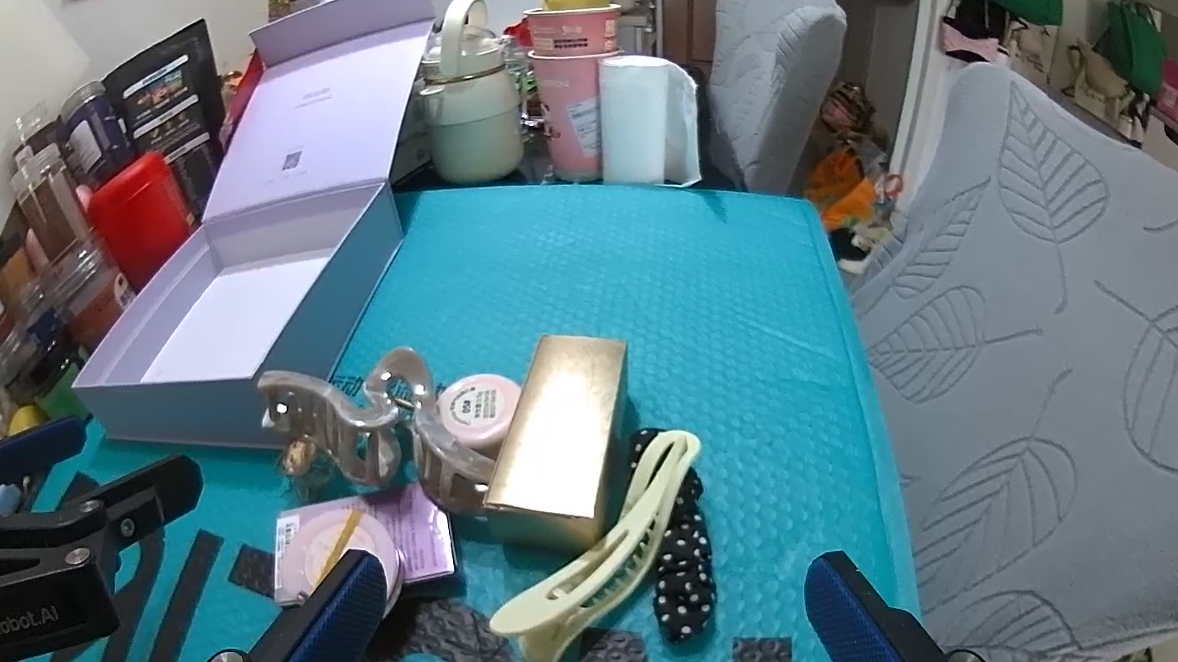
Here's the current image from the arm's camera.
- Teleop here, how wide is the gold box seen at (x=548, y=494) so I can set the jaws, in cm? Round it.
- 4 cm
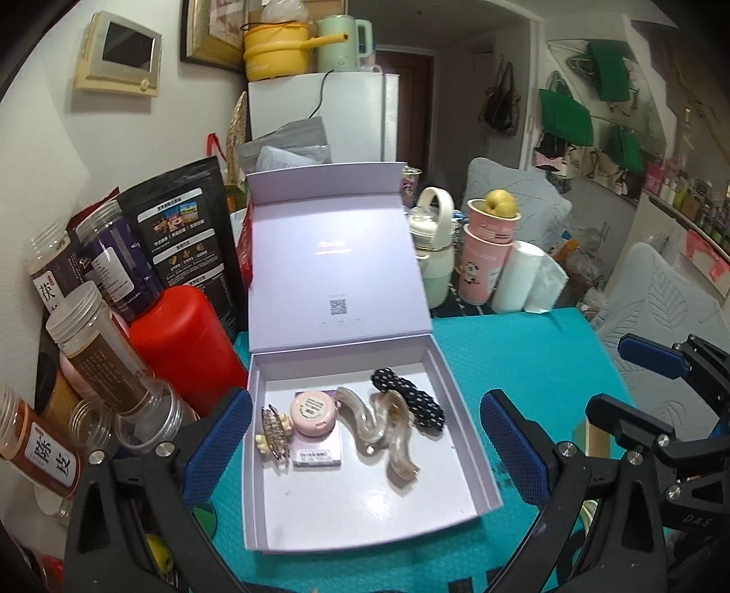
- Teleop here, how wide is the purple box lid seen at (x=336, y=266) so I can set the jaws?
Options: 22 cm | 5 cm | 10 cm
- 22 cm
